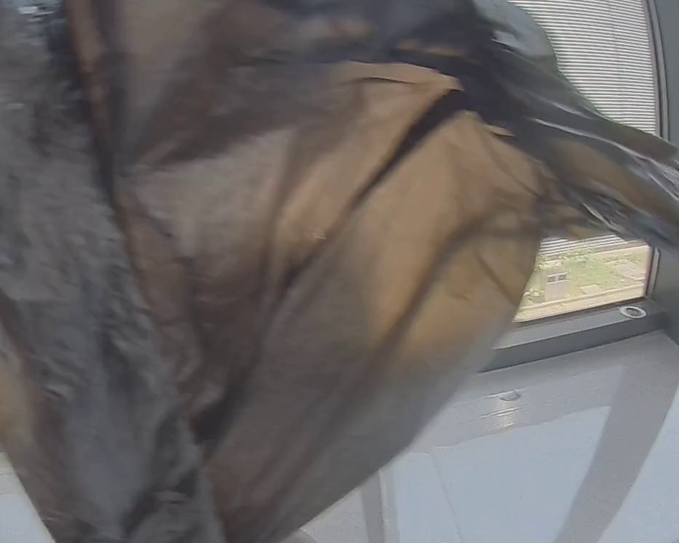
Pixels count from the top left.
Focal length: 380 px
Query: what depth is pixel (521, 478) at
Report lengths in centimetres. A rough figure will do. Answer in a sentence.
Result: The z-distance from the camera to pixel (521, 478) is 61 centimetres.
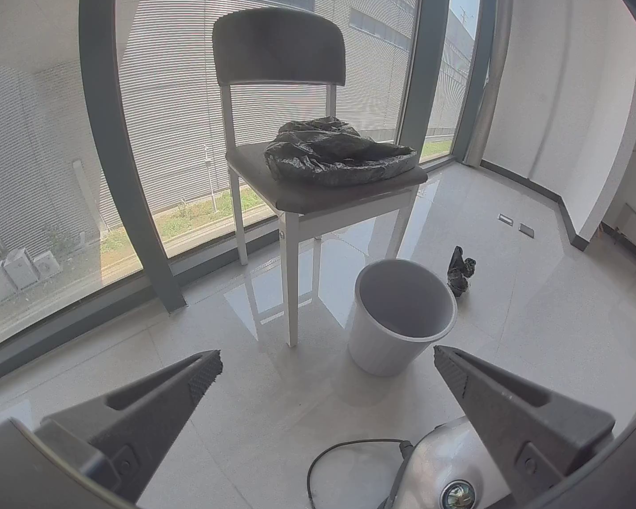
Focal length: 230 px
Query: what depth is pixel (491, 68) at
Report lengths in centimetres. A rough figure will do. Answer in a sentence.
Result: The z-distance from the camera to pixel (491, 68) is 157 centimetres.
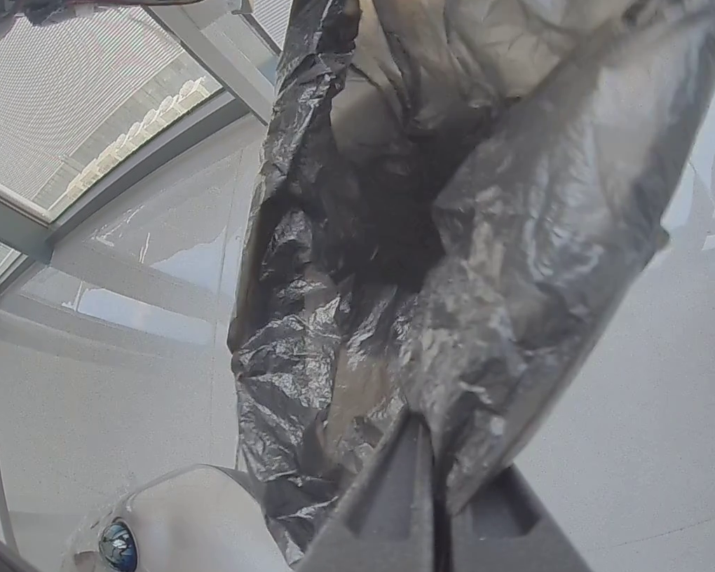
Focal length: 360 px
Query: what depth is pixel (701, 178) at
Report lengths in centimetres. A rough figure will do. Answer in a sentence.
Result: The z-distance from the camera to pixel (701, 178) is 30 centimetres.
